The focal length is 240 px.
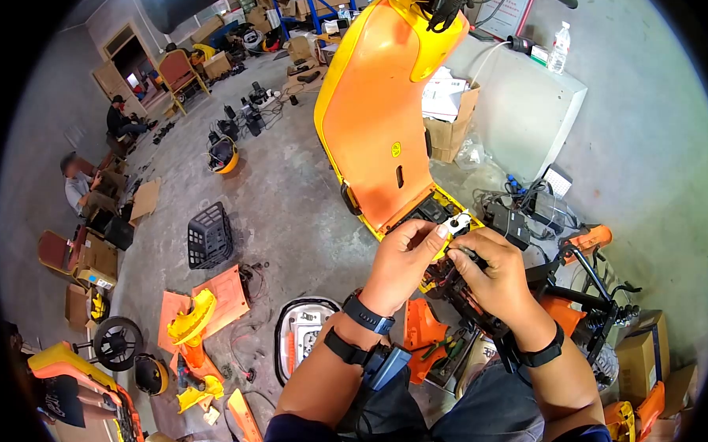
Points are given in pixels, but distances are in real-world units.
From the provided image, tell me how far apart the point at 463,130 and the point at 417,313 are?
2.732ft

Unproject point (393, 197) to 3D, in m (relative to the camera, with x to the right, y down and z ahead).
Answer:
(0.125, -0.074, 0.753)

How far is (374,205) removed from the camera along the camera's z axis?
730 millimetres

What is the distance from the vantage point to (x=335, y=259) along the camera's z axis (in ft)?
3.145

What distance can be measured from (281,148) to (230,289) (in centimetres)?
86.8

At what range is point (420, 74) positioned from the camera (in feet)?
1.134

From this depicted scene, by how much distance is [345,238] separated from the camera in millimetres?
1002

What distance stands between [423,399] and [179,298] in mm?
1219

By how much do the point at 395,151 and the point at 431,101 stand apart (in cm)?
52.8

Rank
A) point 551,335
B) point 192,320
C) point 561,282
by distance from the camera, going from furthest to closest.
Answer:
1. point 192,320
2. point 561,282
3. point 551,335

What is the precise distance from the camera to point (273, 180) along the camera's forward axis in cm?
123.0

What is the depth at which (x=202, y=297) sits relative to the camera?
0.843m

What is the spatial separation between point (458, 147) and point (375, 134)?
73.6 cm

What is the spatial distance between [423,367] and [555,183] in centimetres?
97.0

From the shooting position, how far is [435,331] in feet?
2.418

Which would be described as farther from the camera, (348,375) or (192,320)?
(192,320)

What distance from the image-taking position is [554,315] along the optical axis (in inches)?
17.67

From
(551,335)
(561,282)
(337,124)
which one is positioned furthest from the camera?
(561,282)

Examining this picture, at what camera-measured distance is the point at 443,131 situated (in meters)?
0.930

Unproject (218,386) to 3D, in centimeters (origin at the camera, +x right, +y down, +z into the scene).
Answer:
(-55.5, 64.8, 68.6)

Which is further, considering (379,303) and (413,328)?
(413,328)

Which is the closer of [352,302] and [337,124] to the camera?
[352,302]

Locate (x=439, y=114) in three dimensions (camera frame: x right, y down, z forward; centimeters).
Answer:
(35.7, -46.0, 91.6)
